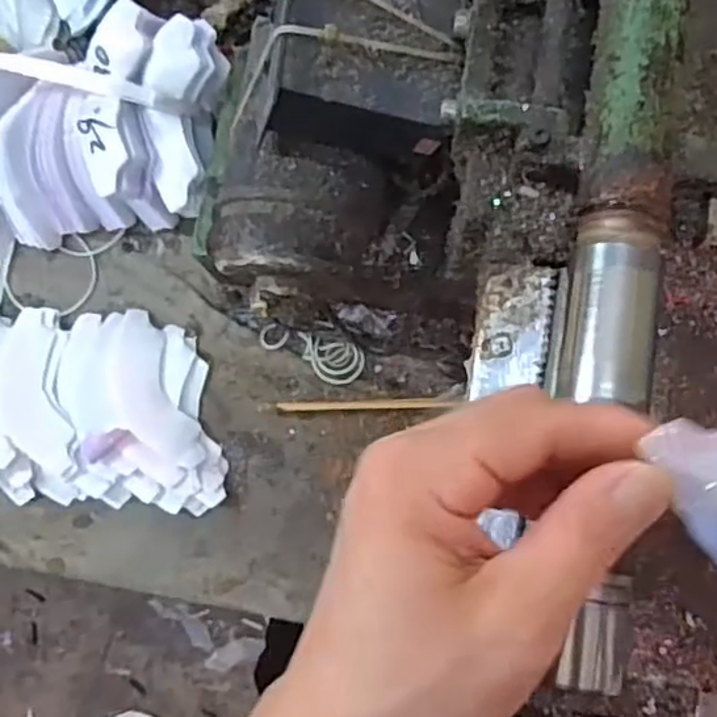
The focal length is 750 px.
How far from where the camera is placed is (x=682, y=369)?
315mm

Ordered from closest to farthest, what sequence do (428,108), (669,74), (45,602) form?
(669,74) → (428,108) → (45,602)

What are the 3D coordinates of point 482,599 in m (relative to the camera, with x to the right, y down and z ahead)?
(0.031, 0.059, 0.185)

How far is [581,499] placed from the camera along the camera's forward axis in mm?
195

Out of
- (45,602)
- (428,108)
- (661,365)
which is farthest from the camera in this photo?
(45,602)

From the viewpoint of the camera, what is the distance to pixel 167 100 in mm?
482

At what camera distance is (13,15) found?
22.70 inches

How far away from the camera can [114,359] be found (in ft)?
1.77

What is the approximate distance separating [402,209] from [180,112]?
0.511 ft

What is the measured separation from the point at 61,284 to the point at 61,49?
17.7cm

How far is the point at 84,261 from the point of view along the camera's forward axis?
1.839 ft

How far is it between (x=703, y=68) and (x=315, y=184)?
7.71 inches

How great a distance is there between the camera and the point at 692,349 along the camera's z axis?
0.32 metres

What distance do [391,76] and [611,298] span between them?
0.15m

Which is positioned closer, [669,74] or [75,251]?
[669,74]

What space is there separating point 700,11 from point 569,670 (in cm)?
29.3

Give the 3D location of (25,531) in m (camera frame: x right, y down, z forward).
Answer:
(-0.222, 0.115, 0.535)

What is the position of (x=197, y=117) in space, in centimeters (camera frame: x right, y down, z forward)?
(-10.4, -16.1, 49.9)

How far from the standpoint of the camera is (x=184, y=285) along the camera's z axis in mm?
554

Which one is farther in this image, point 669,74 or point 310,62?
point 310,62

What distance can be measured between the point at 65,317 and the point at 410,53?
0.33m

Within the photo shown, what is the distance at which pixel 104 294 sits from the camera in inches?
21.94

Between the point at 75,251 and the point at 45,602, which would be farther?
the point at 45,602
